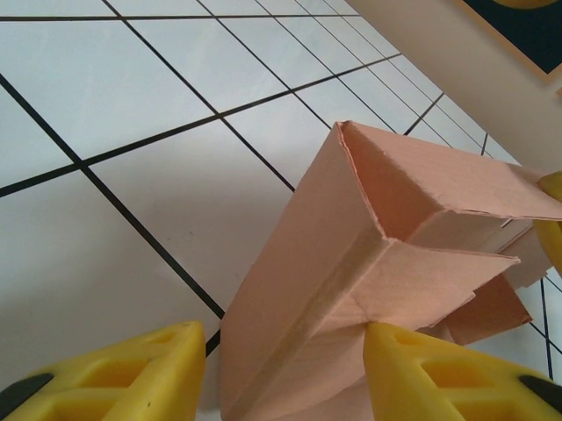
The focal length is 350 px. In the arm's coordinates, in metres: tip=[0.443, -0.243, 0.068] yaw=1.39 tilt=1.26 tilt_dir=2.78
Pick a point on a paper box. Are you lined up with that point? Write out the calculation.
Paper box: pixel (373, 258)
Going straight down, the gripper lands at: (284, 338)
Error right in the image ≈ -0.002 m
Error up in the image ≈ 0.002 m
Image right, in the arm's axes = (cos(yaw), sin(yaw)) = (cos(1.39), sin(1.39)) = (0.180, 0.984)
Image up, in the arm's axes = (-sin(yaw), cos(yaw)) = (-0.984, 0.180)
Move = error right * image right + error up * image up = -0.002 * (0.180, 0.984) + 0.002 * (-0.984, 0.180) = (-0.002, -0.002) m
Goal = tip + move = (0.443, -0.243) + (-0.002, -0.002) = (0.441, -0.245) m
Length of the move = sqrt((-0.002)^2 + (-0.002)^2) = 0.003 m
Lined up (within 0.02 m)? 0.003 < 0.02, so yes
